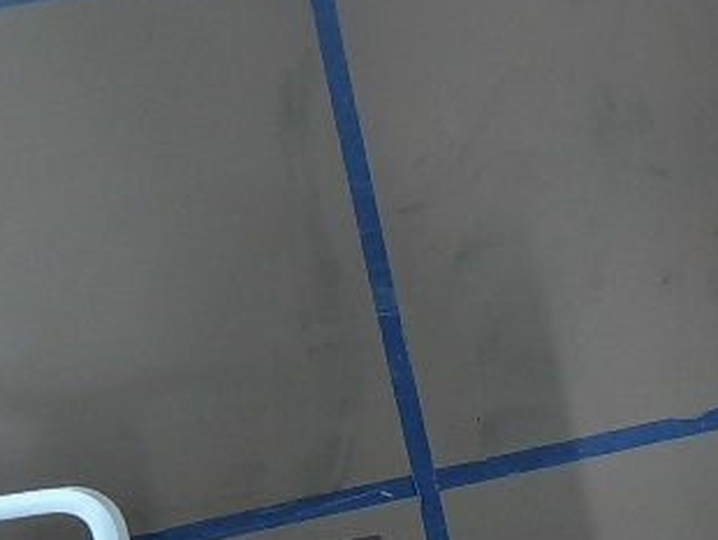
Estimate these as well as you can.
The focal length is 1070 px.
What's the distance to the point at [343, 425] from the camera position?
47.6 cm
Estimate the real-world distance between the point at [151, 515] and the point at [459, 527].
13.5 cm
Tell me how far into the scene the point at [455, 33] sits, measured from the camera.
47.7 cm
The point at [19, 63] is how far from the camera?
48.5 cm
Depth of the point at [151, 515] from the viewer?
48.0 cm
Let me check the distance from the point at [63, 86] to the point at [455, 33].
16.7 cm
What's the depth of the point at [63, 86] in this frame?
48.4 cm
